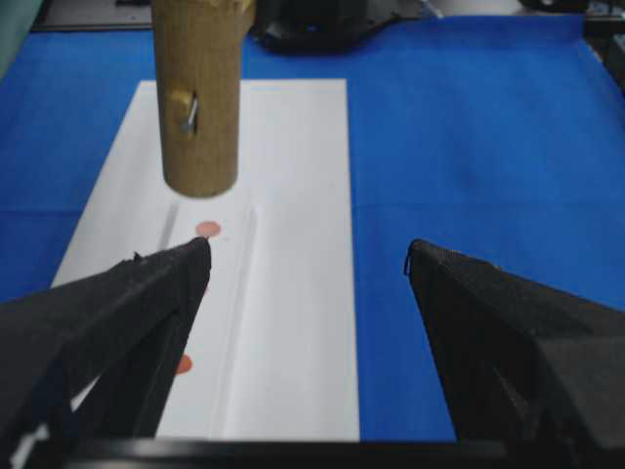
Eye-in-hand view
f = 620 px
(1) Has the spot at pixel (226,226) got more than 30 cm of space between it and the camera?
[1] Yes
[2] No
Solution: 1
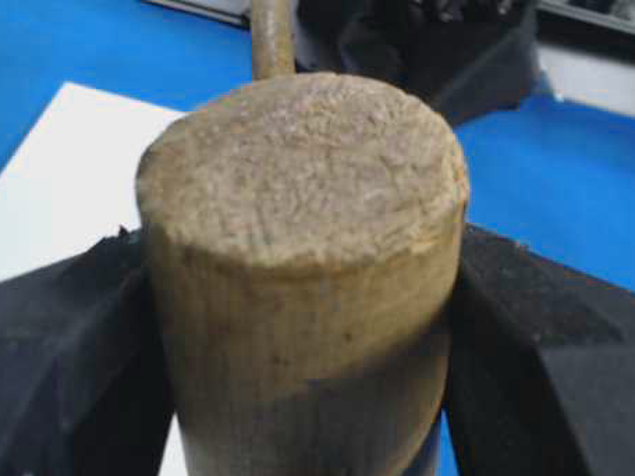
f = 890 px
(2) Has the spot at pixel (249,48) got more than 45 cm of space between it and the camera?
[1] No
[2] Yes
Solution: 2
